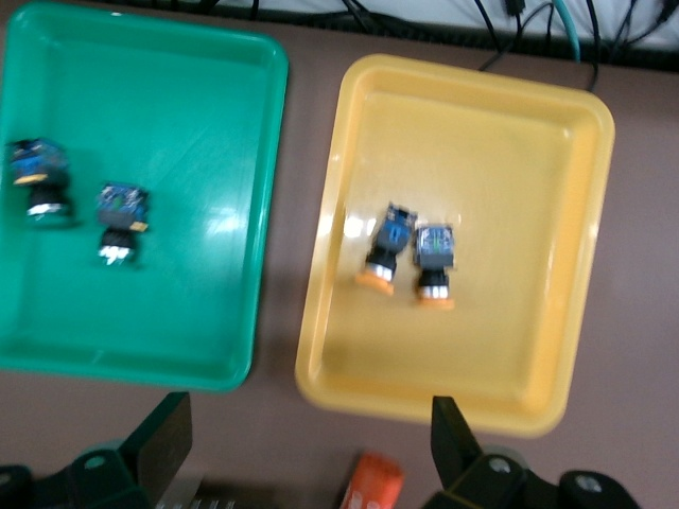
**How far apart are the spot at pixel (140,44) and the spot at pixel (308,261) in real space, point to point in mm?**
263

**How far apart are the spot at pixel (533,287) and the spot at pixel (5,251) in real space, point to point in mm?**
517

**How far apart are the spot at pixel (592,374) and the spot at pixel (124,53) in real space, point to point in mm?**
573

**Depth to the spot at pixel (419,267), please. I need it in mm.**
415

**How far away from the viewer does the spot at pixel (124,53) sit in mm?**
397

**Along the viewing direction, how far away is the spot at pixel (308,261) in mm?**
410

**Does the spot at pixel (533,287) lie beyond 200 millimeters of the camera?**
yes

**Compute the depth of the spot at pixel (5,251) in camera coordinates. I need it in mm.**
384

